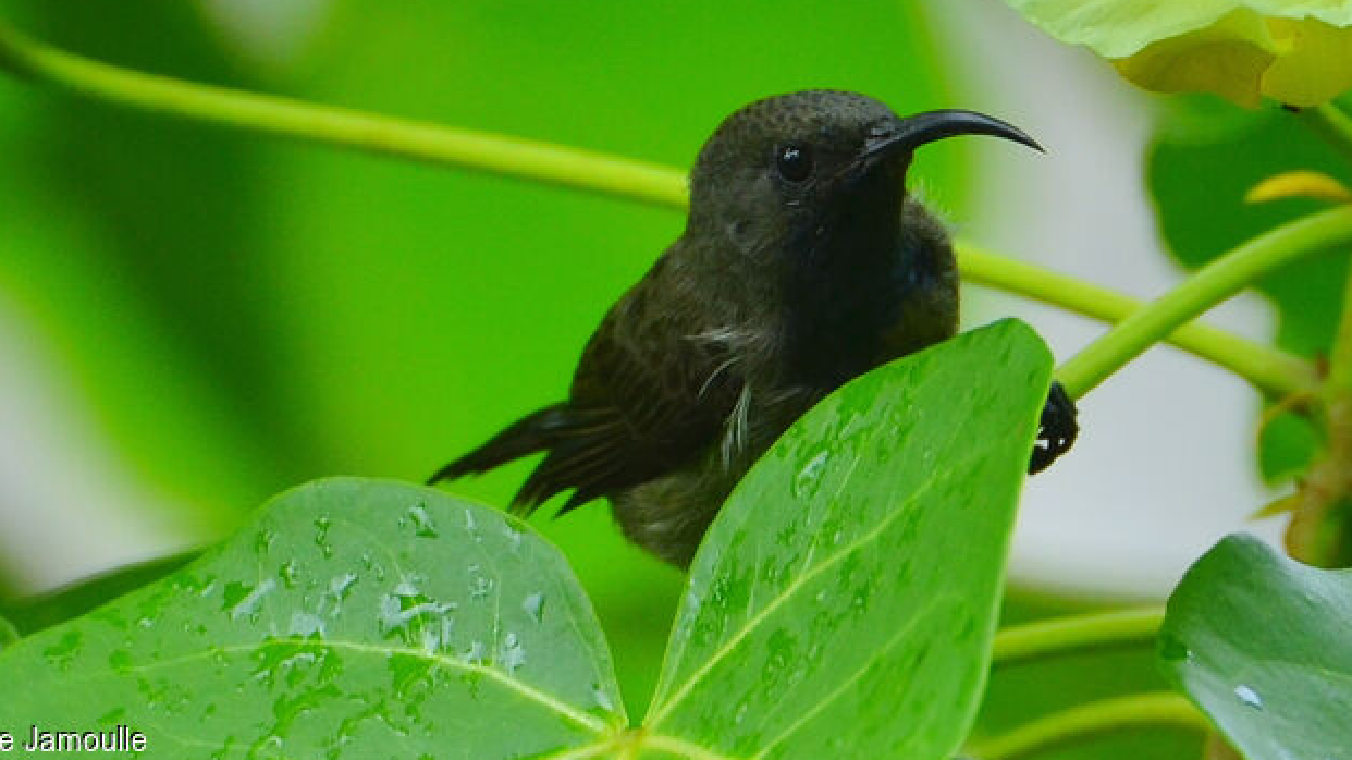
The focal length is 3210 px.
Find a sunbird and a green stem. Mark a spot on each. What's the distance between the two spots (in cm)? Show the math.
Sunbird: pixel (752, 319), depth ≈ 42.0 cm
Green stem: pixel (525, 166), depth ≈ 37.9 cm
Difference across the image ≈ 3.3 cm
Depth difference = 42.0 - 37.9 = 4.1 cm
Total distance = √(difference across the image² + depth difference²) = √(3.3² + 4.1²) = 5.3 cm
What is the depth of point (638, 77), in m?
0.531
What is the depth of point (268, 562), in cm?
30.8
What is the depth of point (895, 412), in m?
0.294
